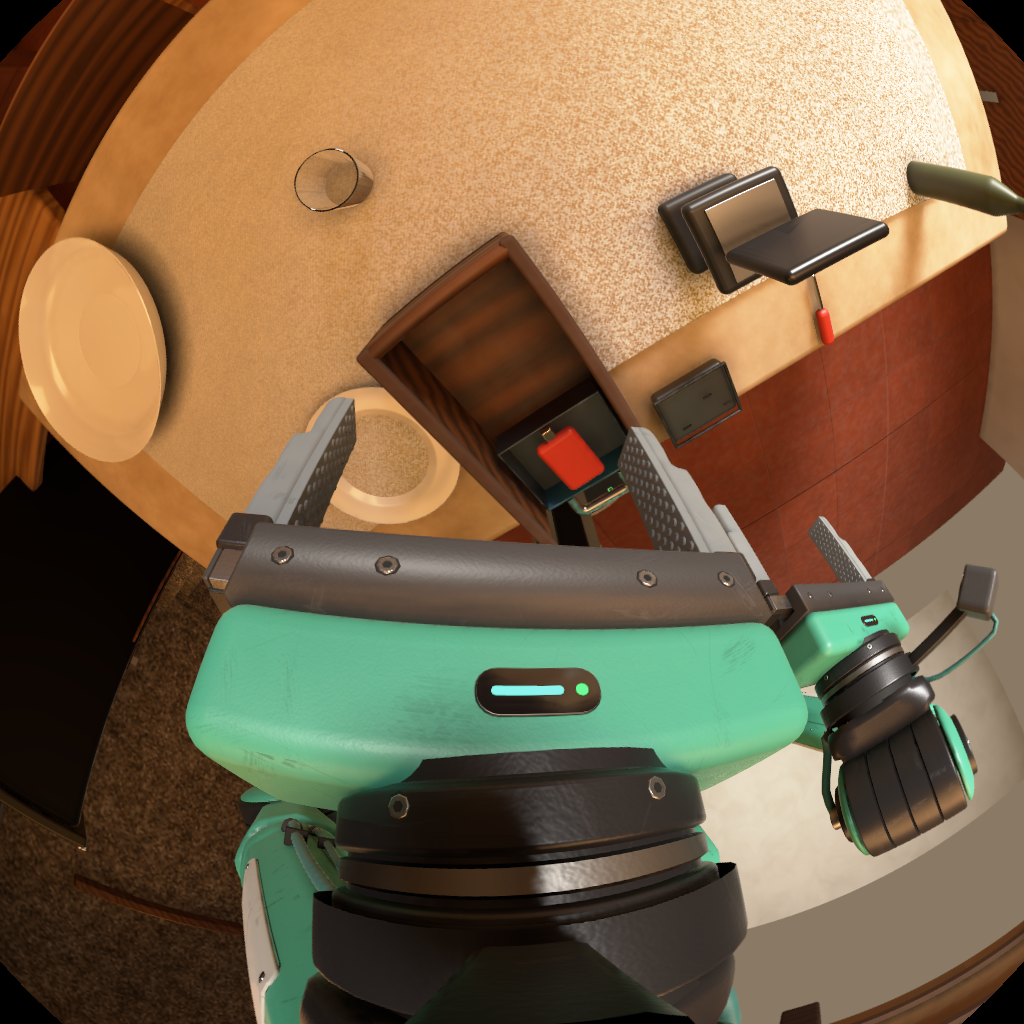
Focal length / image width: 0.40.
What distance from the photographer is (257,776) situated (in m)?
0.047

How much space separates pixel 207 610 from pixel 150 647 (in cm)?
46.1

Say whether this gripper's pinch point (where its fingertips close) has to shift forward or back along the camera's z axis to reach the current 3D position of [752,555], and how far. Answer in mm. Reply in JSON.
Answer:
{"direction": "forward", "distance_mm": 65}

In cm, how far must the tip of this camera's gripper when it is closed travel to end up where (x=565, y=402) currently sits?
39.2

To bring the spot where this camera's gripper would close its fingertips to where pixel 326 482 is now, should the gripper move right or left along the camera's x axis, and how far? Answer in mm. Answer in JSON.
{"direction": "left", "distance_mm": 51}

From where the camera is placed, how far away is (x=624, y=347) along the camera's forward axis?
1.761ft

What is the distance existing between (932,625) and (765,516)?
15.581ft

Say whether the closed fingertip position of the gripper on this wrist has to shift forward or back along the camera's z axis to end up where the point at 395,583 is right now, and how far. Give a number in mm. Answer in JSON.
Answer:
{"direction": "back", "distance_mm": 93}

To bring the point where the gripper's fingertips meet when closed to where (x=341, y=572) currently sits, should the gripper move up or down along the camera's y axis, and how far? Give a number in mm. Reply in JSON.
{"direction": "down", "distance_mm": 43}

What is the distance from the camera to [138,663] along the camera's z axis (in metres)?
1.478

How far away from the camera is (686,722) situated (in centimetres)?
5.5

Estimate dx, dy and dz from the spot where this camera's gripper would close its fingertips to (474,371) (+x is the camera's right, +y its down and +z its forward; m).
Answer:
(-0.044, -0.159, 0.376)

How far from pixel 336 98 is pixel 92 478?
1475 mm

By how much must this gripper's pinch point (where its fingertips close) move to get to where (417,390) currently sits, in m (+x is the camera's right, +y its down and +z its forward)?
(-0.105, -0.111, 0.302)

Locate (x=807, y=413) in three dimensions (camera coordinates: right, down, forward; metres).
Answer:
(1.428, -0.476, 1.589)

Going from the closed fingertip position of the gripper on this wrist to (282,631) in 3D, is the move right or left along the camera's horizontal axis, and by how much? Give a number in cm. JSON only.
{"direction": "left", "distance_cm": 2.9}

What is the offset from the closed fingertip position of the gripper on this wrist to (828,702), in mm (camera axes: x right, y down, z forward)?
(192, 144, 10)

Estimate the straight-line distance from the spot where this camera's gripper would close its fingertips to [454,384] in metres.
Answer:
0.419

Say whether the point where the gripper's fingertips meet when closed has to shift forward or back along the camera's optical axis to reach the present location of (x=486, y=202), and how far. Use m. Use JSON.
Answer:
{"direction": "forward", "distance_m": 0.237}

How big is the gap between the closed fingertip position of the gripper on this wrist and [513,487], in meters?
0.419
